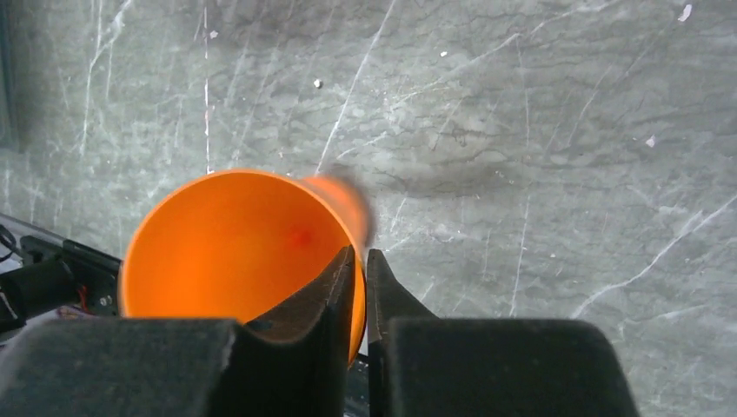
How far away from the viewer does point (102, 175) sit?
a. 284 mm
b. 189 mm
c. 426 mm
c.
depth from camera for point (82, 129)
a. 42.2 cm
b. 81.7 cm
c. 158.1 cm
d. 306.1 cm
a.
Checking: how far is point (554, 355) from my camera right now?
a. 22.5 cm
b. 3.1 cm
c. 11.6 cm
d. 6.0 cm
b.
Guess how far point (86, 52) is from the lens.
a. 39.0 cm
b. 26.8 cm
a.
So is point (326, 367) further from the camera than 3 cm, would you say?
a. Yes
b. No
a.
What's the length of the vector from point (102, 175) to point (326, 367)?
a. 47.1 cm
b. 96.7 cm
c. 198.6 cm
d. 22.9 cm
a.
